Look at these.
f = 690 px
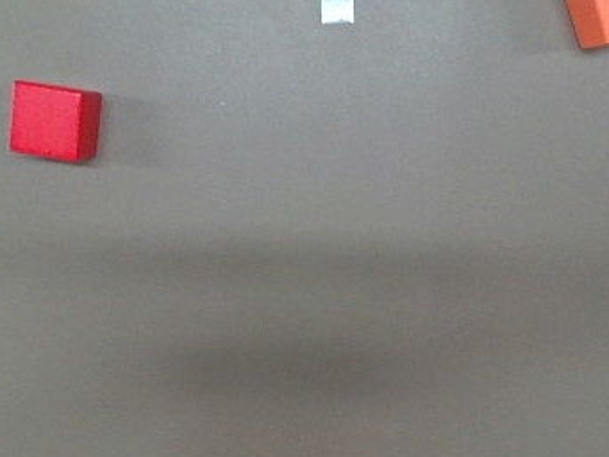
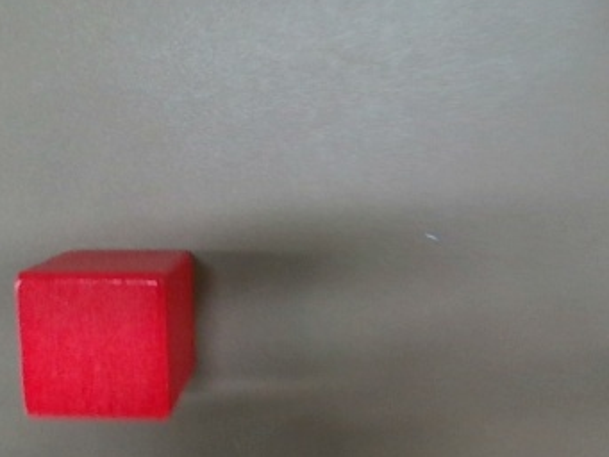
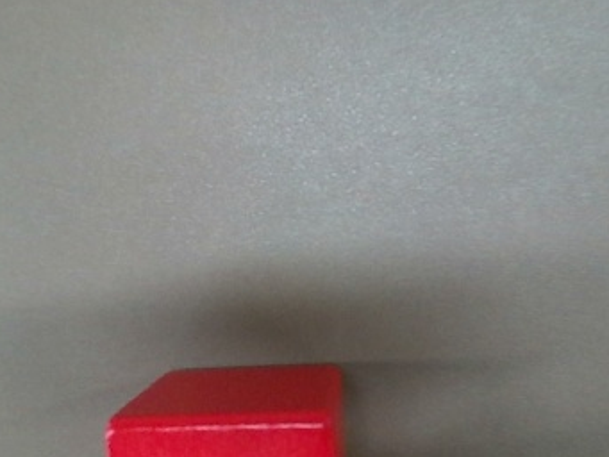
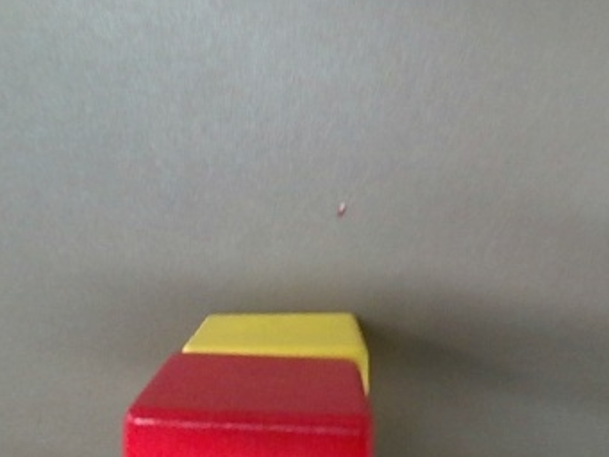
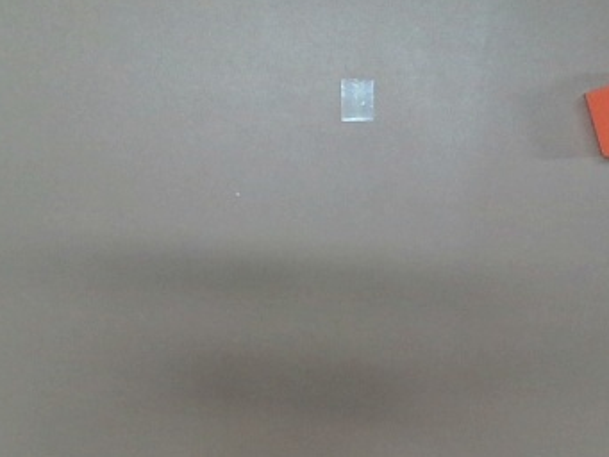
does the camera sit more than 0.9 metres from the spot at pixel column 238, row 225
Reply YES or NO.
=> NO
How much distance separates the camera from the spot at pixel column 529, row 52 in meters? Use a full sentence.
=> Judging by eye, the spot at pixel column 529, row 52 is 0.505 metres from the camera.
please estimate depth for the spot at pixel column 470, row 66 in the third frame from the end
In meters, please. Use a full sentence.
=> The spot at pixel column 470, row 66 in the third frame from the end is at a depth of 0.177 metres.
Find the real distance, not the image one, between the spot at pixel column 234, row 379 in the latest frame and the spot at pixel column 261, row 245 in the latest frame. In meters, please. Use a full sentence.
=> The spot at pixel column 234, row 379 in the latest frame and the spot at pixel column 261, row 245 in the latest frame are 0.110 metres apart.
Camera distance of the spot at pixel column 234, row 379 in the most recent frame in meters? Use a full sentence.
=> The spot at pixel column 234, row 379 in the most recent frame is at a depth of 0.544 metres.
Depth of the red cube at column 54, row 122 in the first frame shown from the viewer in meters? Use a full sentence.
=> The picture puts the red cube at column 54, row 122 in the first frame shown at a depth of 0.495 metres.
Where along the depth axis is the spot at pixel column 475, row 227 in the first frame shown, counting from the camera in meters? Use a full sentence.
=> Along the camera's viewing axis, the spot at pixel column 475, row 227 in the first frame shown is 0.550 metres out.
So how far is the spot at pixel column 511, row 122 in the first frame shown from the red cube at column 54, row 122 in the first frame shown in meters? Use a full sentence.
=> A straight line from the spot at pixel column 511, row 122 in the first frame shown to the red cube at column 54, row 122 in the first frame shown would be 0.338 metres long.
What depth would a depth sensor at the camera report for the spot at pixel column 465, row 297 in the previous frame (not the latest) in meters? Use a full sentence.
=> The spot at pixel column 465, row 297 in the previous frame (not the latest) is at a depth of 0.226 metres.
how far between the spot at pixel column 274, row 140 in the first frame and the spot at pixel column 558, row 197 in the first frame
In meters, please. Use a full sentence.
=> The estimated distance from the spot at pixel column 558, row 197 in the first frame to the spot at pixel column 274, row 140 in the first frame is 0.227 metres.
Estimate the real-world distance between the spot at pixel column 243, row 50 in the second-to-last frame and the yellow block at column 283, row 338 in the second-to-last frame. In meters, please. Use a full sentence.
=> The segment joining the spot at pixel column 243, row 50 in the second-to-last frame and the yellow block at column 283, row 338 in the second-to-last frame has a length of 0.091 metres.
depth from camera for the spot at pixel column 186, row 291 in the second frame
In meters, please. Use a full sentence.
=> Along the camera's viewing axis, the spot at pixel column 186, row 291 in the second frame is 0.255 metres out.
